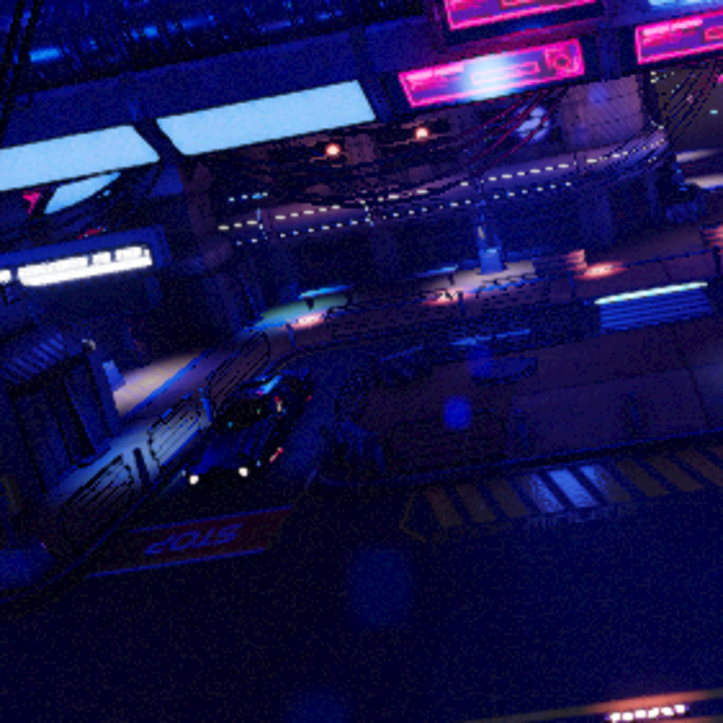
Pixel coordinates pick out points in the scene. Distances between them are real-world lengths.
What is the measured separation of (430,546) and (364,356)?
13.9 m

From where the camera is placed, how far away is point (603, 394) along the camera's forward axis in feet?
71.4

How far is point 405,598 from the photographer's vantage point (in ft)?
54.1

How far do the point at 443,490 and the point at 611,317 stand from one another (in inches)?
448

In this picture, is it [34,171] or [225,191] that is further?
[225,191]

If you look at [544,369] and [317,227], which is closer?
[544,369]

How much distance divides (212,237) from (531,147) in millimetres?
14853

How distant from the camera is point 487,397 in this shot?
2382 centimetres

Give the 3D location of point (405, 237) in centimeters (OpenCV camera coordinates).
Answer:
(227, -601, 3939)

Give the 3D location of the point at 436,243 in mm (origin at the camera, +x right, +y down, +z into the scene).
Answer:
(3714, -5745, 39116)

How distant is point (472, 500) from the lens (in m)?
19.1

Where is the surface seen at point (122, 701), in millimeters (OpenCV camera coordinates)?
(-3784, 5593, 16378)

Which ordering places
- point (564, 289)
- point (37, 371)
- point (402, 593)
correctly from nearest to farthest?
point (402, 593) < point (37, 371) < point (564, 289)

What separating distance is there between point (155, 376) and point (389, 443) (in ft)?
53.8

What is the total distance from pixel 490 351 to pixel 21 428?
13693mm

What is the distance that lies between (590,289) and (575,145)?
8.13m

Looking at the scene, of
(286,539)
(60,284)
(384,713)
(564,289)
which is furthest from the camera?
(564,289)

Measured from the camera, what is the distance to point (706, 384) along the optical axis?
20.6m

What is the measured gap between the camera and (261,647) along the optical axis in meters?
16.5

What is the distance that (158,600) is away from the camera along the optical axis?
19.2m

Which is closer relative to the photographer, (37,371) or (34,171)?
(34,171)

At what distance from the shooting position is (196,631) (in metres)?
17.7

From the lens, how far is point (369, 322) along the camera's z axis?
34.4m
